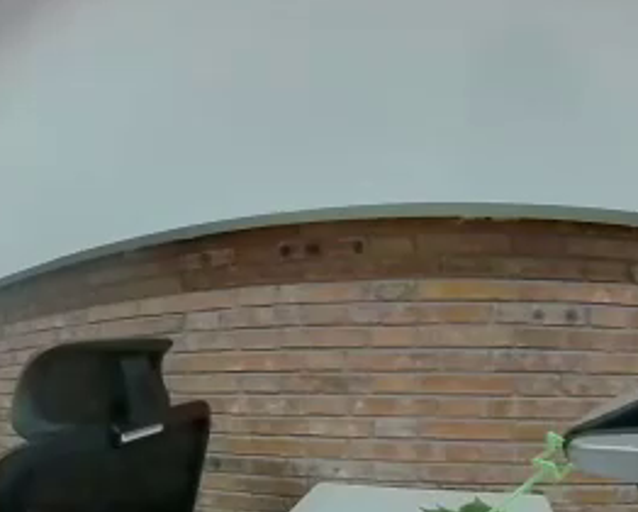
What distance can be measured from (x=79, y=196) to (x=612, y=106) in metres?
1.467

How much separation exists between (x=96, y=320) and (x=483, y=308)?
1235mm

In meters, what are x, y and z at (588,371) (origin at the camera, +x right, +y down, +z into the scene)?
(0.663, 0.241, 0.731)

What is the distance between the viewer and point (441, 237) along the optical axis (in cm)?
91.9

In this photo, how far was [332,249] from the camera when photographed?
3.280 feet

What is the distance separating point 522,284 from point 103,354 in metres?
0.907

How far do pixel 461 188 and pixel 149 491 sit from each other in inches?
36.35

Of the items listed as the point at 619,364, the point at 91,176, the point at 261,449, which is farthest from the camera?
the point at 91,176

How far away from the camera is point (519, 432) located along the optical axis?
74.5 cm

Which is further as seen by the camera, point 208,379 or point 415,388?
point 208,379

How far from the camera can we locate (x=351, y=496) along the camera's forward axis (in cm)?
76.9

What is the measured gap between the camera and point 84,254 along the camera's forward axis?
45.53 inches

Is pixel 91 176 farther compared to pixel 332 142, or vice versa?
pixel 91 176

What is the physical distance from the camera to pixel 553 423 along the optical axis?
0.724m

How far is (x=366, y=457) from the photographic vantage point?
849 mm

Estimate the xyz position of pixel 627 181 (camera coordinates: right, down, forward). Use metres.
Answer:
(0.658, -0.223, 0.692)

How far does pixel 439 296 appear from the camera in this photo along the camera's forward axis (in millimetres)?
889
